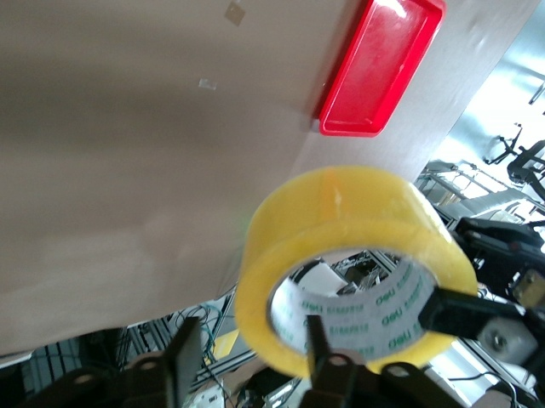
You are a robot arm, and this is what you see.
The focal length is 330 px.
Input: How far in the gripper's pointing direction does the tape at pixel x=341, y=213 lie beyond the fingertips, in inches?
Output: 1.4 inches
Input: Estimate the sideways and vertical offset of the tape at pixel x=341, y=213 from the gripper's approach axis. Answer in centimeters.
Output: 4.9 centimeters to the right; 5.6 centimeters up
